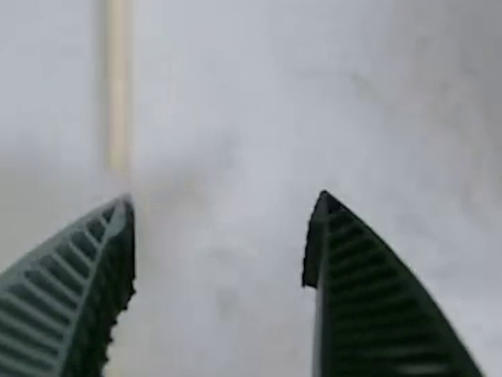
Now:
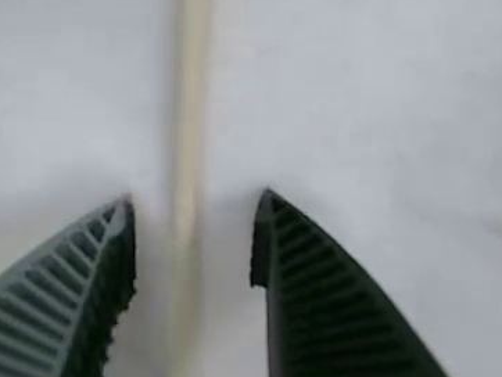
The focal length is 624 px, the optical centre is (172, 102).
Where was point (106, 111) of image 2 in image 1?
out of view
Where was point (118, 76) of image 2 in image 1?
out of view
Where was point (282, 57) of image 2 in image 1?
out of view
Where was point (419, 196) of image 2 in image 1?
[289, 51]
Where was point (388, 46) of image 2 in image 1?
out of view
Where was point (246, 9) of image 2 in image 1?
out of view
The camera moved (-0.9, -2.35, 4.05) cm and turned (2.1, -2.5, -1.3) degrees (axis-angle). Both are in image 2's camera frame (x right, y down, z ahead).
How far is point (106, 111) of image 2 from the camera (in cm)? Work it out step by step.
Same point in image 1: out of view, so can't triangulate
Depth ≈ 12.1 cm
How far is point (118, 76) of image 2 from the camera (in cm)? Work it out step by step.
Same point in image 1: out of view, so can't triangulate
Depth ≈ 11.9 cm
